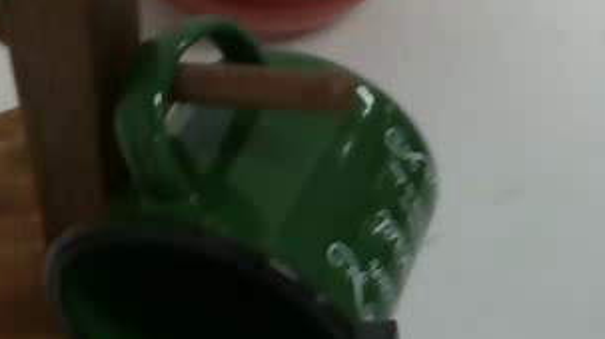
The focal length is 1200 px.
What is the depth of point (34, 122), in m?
0.322
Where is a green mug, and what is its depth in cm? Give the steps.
Location: (264, 234)
Opposite edges: (132, 185), (396, 303)
Apparent span = sqrt((396 - 132)^2 + (303 - 185)^2) = 289 px
Real span: about 7.5 cm
Distance from the camera = focal length * real span / apparent span = 1200 * 7.5 / 289 = 31.1 cm
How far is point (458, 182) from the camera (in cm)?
46.9
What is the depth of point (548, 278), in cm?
45.5
